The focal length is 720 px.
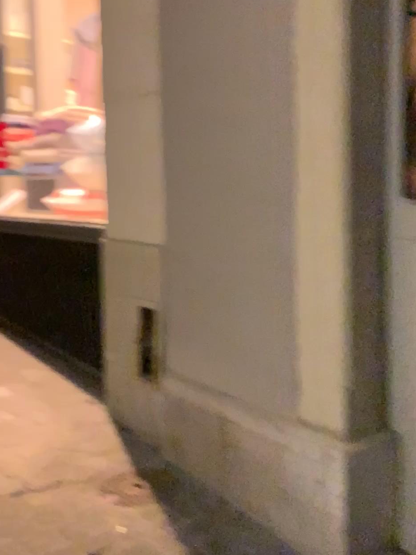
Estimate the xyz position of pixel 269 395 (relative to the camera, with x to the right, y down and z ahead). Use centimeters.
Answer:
(18, 34, 212)

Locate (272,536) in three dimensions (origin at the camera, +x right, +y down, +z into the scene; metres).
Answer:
(0.18, 0.72, 2.08)

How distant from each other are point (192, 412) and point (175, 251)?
0.53m

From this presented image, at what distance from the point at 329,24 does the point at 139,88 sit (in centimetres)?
86

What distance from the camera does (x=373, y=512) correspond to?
6.45 feet

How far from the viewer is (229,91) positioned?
2.14 metres

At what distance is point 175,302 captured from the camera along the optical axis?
247 centimetres

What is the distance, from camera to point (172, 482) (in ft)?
7.82

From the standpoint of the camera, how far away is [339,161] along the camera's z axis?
187 centimetres

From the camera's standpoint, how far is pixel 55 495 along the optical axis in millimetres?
2252

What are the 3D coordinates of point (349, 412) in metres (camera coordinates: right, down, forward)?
(0.37, 0.35, 1.93)

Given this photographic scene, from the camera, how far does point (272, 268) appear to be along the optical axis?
2056mm

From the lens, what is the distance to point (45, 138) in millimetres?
3611

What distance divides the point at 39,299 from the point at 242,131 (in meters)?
1.96

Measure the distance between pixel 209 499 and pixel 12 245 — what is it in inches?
82.6

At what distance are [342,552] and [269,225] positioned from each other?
0.87m

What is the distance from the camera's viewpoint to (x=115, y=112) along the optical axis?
2.50 m

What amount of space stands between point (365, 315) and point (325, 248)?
8.1 inches
